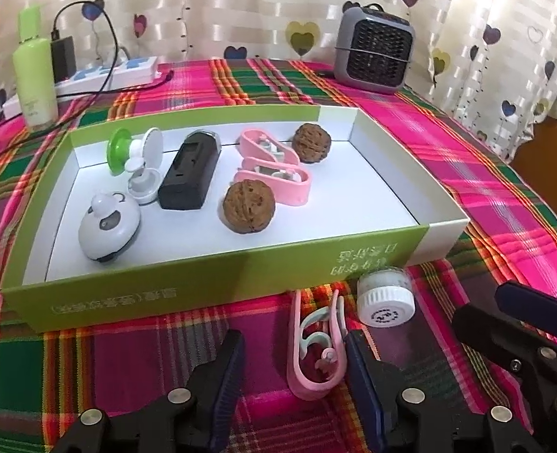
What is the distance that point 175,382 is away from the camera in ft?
0.347

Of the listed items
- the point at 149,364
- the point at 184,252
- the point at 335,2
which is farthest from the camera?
the point at 335,2

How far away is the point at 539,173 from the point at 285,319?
105.5 cm

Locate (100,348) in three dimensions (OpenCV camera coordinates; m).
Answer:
(-0.080, 0.051, 0.110)

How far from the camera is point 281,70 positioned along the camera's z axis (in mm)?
437

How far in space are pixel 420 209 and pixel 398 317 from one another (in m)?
0.094

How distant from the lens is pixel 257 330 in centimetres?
12.8

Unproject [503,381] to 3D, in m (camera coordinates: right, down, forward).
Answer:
(0.121, 0.079, 0.113)

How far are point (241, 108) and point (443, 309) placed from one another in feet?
0.637

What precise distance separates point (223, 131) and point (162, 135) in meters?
0.047

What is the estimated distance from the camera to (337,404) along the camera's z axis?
0.348ft

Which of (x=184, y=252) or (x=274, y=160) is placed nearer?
(x=184, y=252)

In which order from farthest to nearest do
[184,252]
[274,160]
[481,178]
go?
1. [481,178]
2. [274,160]
3. [184,252]

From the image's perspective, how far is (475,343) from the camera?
10.0 centimetres

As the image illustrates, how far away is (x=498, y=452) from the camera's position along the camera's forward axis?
0.041 metres

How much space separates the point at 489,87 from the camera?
0.660 meters

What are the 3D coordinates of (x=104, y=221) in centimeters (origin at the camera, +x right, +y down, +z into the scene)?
(-8.9, -0.5, 13.7)

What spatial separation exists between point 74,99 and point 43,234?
0.302m

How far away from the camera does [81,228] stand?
0.460 ft

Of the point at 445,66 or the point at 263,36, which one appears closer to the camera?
the point at 263,36

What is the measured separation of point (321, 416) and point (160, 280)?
0.083 m

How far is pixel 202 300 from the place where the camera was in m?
0.126

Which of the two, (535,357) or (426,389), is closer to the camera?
(535,357)
